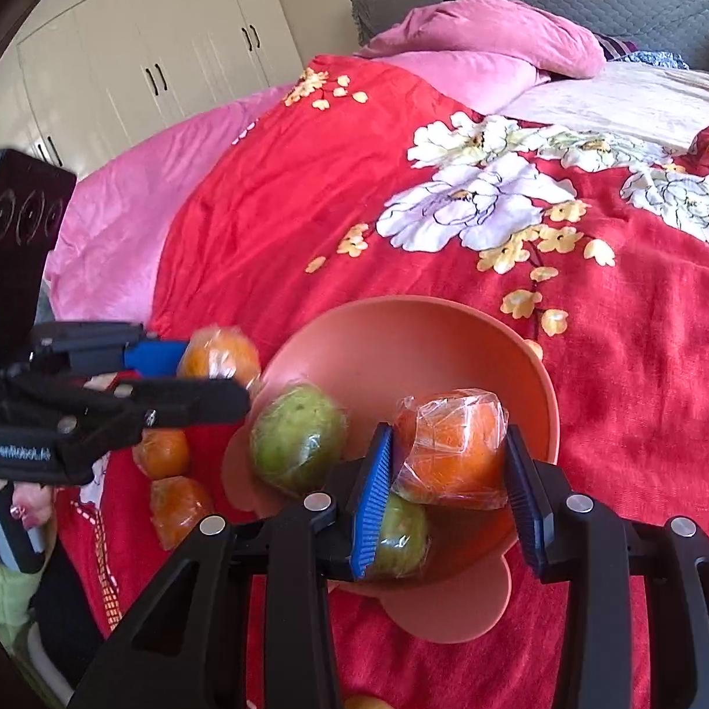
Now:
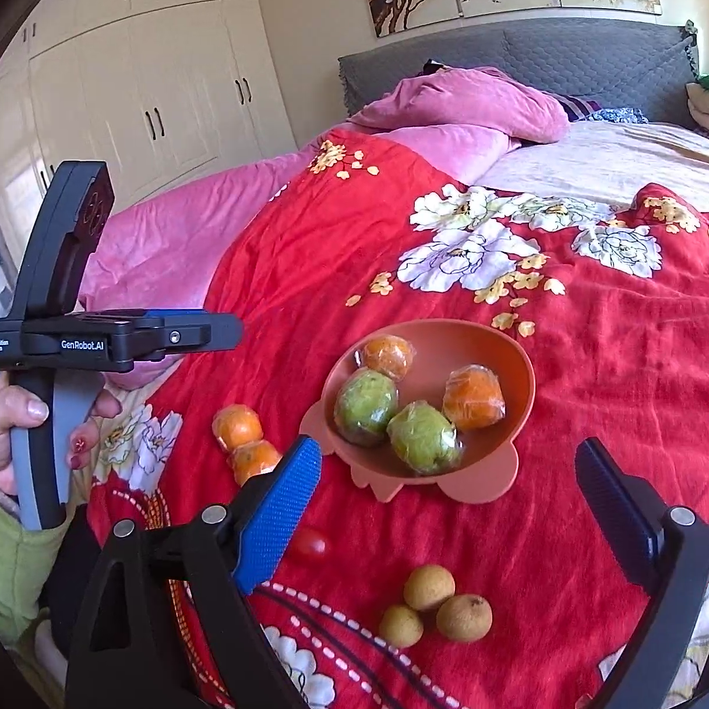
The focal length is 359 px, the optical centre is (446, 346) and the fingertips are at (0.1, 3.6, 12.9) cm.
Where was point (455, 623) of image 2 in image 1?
out of view
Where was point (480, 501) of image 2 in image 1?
[444, 641]
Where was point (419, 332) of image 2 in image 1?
[386, 319]
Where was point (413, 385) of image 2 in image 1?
[372, 404]
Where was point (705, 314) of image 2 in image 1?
out of view
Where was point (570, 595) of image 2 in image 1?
out of view
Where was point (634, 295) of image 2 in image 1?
out of view
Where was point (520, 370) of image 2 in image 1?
[536, 400]
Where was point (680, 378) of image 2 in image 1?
out of view
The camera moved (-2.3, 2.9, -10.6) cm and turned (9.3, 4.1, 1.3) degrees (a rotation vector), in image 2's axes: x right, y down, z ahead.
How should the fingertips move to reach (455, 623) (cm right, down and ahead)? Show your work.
In image 1: out of view, so can't triangulate
Depth: about 12.7 cm
Right of the camera: about 0.4 cm
Down from the camera: about 12.6 cm
Offset = (right, down, depth) - fingertips = (0.4, 12.6, 12.7) - (0.1, 3.6, 12.9) = (0.3, 9.0, -0.2) cm
Between the fingers? no
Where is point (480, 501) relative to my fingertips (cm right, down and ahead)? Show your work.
In image 1: (444, 641)
Lens distortion: too large to triangulate
Depth: about 18.0 cm
Right of the camera: about 1.8 cm
Down from the camera: about 8.3 cm
Offset = (right, down, depth) - fingertips = (1.8, 8.3, 18.0) - (0.1, 3.6, 12.9) = (1.7, 4.7, 5.1) cm
Between the fingers? no
